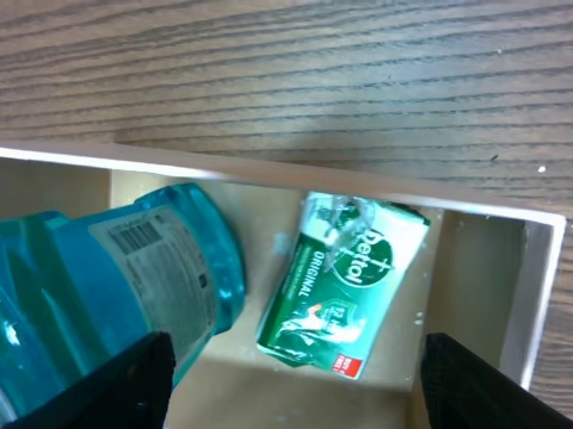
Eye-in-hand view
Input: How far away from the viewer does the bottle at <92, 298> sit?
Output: 10.4 cm.
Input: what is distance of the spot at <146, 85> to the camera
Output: 21.0 cm.
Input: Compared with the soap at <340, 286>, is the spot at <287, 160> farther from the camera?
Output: Yep.
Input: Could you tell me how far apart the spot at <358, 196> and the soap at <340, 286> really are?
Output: 8.1 cm.
